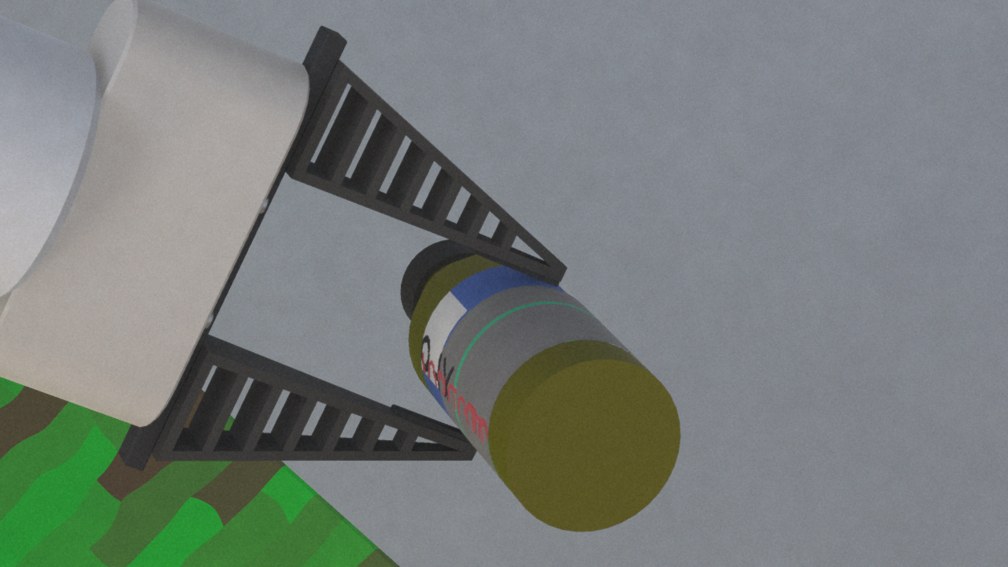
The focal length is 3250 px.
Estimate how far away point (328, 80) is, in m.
0.852
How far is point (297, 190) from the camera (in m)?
2.103
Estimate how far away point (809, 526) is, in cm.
201.6
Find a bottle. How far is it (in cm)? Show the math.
Position in the image: (539, 389)
Edges: (466, 435), (600, 322)
Size in the image = √((600 - 466)² + (435 - 322)²) = 175 px
Actual size ≈ 4.7 cm
Depth = focal length · actual size / size in the image = 3250 · 4.7 / 175 = 87.3 cm
